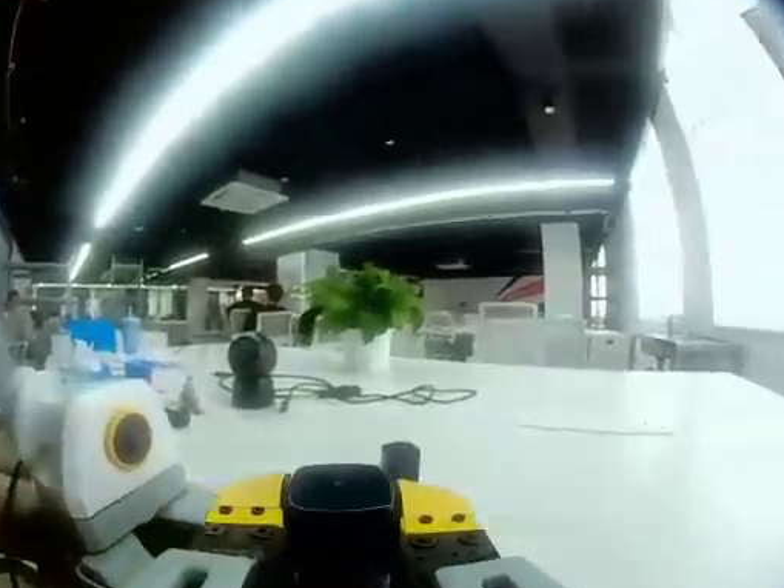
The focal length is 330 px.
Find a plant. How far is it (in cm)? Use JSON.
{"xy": [368, 299], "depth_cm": 86.1}
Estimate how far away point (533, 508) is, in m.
0.23
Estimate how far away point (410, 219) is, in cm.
425.6
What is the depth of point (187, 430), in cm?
42.7
